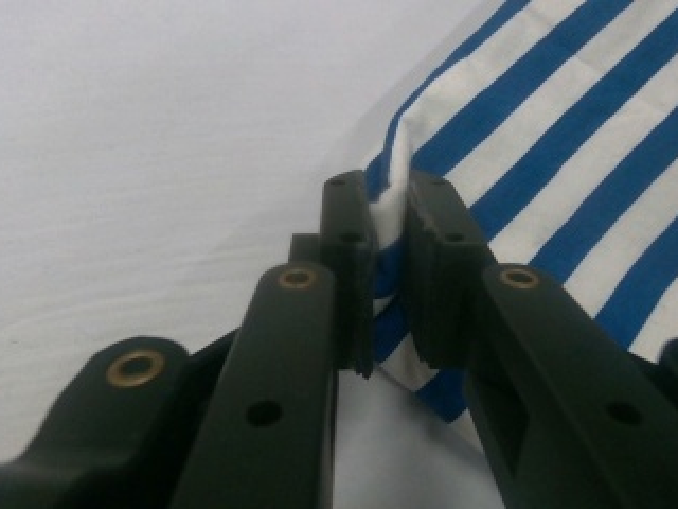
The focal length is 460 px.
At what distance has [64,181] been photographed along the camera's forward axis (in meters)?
0.110

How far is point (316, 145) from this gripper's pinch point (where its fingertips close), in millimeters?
30

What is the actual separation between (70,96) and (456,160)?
9.9cm

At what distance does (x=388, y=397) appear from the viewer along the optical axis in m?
0.092

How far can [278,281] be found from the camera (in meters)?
0.078

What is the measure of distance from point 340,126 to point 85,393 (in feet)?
0.289

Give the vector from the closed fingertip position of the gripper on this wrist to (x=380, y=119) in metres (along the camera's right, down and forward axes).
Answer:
(0.003, -0.032, 0.017)

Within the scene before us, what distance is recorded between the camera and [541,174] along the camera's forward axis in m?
0.098

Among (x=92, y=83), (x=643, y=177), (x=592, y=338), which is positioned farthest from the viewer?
(x=92, y=83)

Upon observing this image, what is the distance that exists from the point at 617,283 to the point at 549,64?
5.3cm

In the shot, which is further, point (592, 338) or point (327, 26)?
point (327, 26)

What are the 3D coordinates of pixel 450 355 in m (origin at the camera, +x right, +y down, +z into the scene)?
(0.020, 0.018, 0.083)

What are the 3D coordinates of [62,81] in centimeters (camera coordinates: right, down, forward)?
(-7.2, -4.5, 12.1)

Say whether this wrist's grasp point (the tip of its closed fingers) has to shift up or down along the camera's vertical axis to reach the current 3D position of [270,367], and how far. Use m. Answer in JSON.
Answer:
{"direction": "down", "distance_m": 0.019}

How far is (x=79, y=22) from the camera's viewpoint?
129 millimetres

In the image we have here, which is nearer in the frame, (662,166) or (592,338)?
(592,338)

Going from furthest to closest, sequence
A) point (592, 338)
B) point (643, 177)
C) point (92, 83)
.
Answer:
point (92, 83)
point (643, 177)
point (592, 338)

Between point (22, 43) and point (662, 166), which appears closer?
point (662, 166)

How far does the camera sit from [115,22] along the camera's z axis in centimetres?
13.0

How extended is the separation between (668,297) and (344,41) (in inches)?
4.16

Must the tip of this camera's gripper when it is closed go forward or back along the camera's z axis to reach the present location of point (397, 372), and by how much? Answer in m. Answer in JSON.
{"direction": "back", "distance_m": 0.019}

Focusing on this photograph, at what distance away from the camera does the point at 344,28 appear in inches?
5.35

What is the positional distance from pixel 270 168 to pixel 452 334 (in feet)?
0.203

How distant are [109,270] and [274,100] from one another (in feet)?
0.196

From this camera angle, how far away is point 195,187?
0.112m

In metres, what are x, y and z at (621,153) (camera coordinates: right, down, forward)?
(0.064, -0.023, 0.101)

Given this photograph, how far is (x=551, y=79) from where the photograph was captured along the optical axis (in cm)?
10.5
